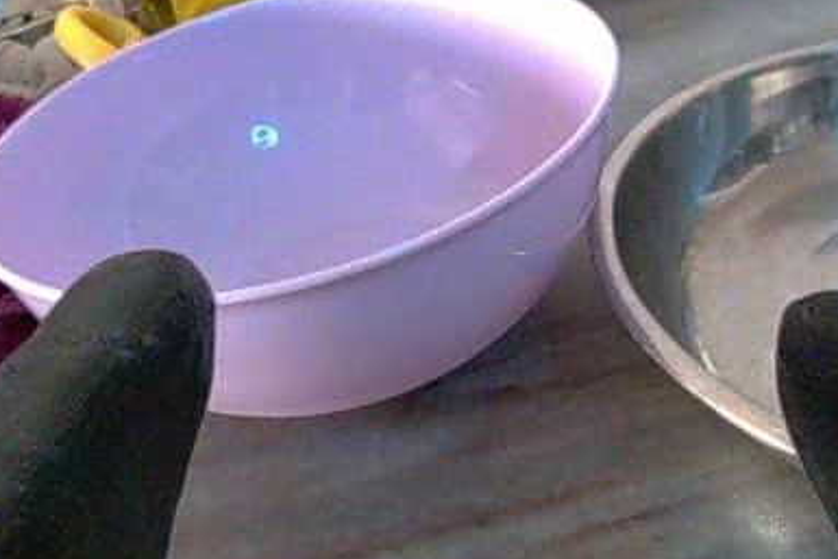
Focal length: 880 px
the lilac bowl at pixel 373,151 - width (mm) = 110
